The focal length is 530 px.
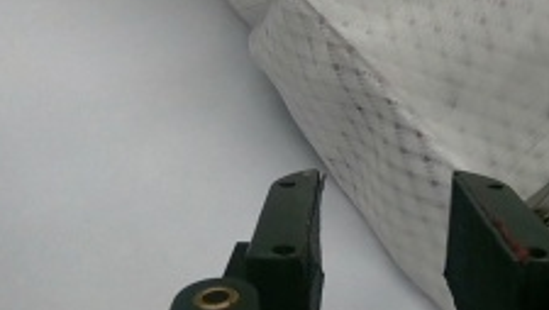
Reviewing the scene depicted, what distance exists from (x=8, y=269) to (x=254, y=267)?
11.9cm

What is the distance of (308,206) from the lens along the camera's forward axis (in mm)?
88

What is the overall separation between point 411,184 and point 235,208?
6.0 cm

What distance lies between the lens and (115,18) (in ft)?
0.871

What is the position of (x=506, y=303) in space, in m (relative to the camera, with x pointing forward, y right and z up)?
(0.069, 0.032, -0.021)

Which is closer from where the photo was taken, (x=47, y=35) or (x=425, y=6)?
(x=425, y=6)

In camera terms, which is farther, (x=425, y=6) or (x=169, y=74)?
(x=169, y=74)

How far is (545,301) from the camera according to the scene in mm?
66

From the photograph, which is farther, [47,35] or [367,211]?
[47,35]

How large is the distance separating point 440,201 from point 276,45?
3.22 inches

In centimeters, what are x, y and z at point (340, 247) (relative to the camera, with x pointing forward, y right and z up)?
(16.9, 2.2, -3.0)

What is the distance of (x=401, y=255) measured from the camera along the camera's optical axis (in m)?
0.165

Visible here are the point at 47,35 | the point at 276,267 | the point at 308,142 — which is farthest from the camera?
the point at 47,35

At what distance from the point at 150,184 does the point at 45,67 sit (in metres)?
0.084

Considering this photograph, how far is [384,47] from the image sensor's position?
17.5 centimetres

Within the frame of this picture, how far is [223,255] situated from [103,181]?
0.052 meters

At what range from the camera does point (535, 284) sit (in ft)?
0.217

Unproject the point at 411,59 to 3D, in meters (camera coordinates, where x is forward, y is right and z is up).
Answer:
(0.172, 0.045, 0.031)

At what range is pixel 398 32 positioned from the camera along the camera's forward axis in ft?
0.577

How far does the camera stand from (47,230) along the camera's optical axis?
17.5 cm

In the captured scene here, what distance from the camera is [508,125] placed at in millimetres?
158

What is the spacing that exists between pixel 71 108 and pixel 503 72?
0.525ft

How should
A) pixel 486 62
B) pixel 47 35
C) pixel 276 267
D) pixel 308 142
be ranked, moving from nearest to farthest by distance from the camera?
pixel 276 267, pixel 486 62, pixel 308 142, pixel 47 35
